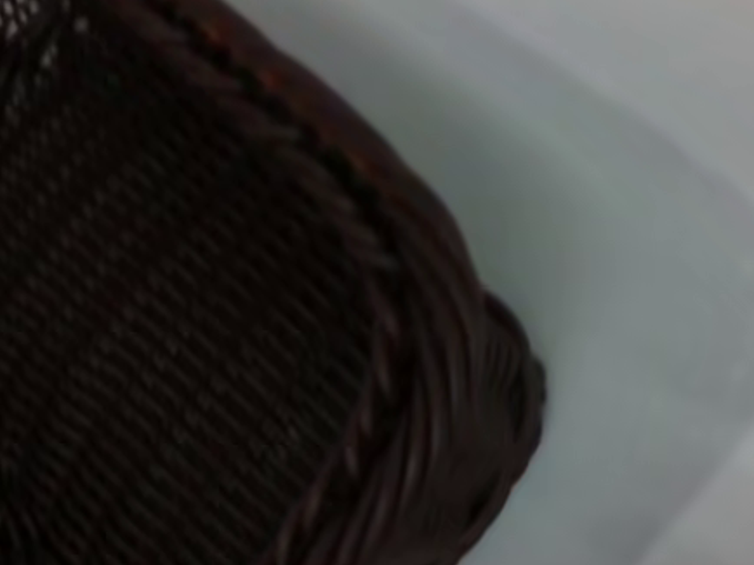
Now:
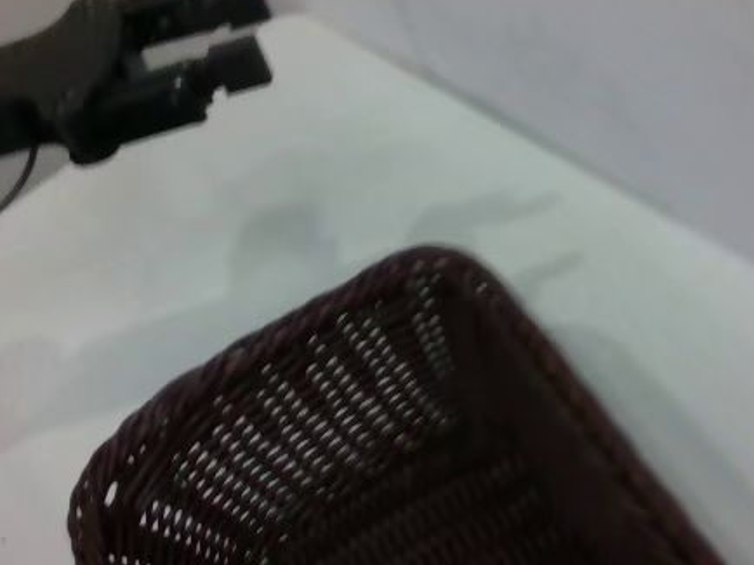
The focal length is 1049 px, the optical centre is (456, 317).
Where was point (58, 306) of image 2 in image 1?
out of view
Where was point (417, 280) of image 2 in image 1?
out of view
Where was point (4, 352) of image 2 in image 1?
out of view
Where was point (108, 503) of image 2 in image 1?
out of view
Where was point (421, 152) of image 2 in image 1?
out of view
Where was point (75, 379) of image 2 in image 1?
out of view
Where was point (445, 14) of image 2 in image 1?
out of view
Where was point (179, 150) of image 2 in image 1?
out of view
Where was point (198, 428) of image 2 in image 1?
out of view
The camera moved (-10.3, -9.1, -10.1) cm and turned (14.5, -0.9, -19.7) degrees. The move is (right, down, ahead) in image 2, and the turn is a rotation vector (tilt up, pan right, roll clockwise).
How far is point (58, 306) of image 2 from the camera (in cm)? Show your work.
Match in image 1: out of view, so can't triangulate
Estimated depth ≈ 74.8 cm
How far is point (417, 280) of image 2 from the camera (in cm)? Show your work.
Match in image 1: out of view, so can't triangulate
Estimated depth ≈ 50.5 cm
